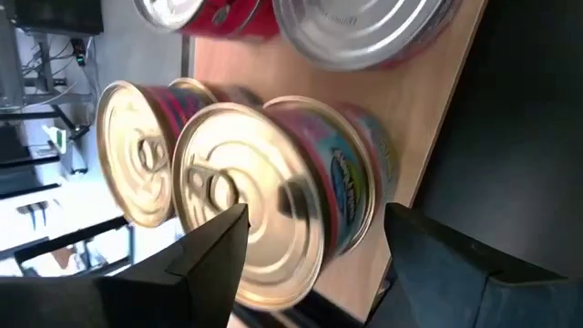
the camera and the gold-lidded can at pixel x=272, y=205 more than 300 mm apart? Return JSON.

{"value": false}

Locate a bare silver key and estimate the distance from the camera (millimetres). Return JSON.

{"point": null, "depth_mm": null}

